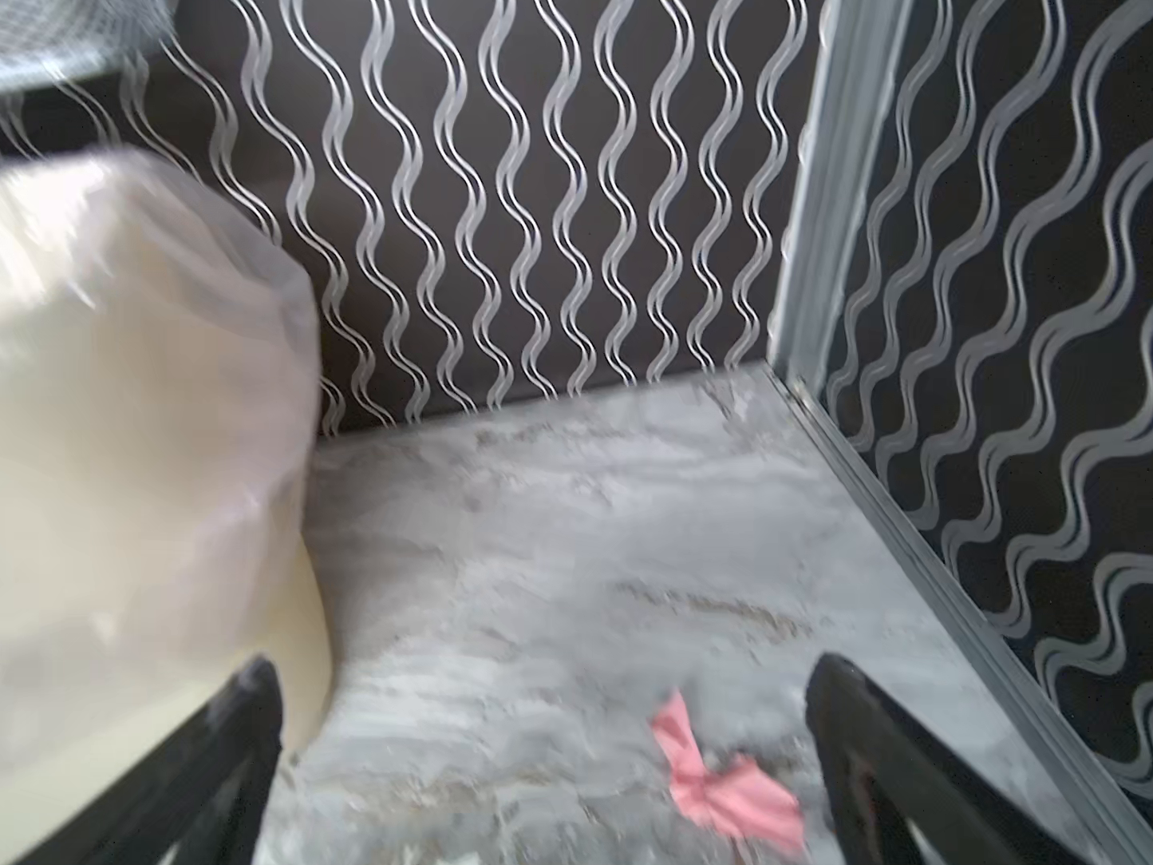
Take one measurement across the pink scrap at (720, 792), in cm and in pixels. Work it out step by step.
Physical span ≈ 4.1 cm
Edge pixels: (694, 822), (752, 757)
Span in the image = √((752 - 694)² + (822 - 757)²) = 87 px
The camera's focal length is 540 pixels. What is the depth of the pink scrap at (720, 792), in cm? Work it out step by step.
Distance from the camera = focal length × physical span / span in the image = 540 × 4.1 / 87 = 25.4 cm
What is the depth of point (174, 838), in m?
0.068
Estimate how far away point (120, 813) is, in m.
0.064
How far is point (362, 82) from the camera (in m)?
0.378
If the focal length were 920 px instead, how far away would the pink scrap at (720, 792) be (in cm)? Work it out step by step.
Distance from the camera = focal length × physical span / span in the image = 920 × 4.1 / 87 = 43.4 cm
